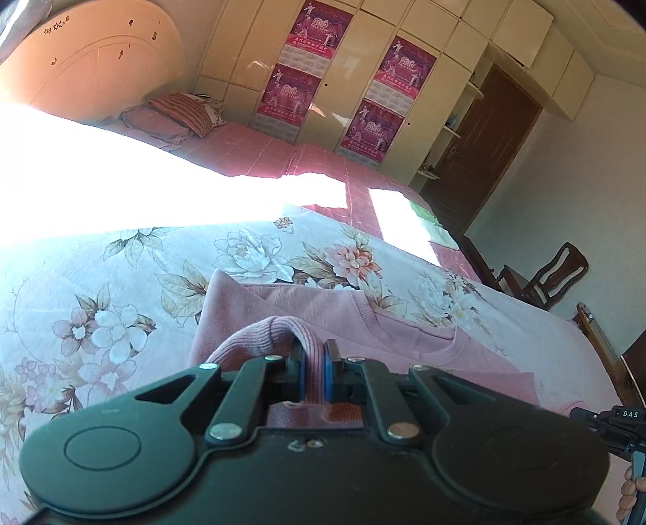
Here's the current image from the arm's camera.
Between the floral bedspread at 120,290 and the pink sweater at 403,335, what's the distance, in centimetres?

33.8 centimeters

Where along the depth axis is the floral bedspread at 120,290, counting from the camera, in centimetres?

25.7 centimeters

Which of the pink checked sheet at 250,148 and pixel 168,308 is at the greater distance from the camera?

The pink checked sheet at 250,148

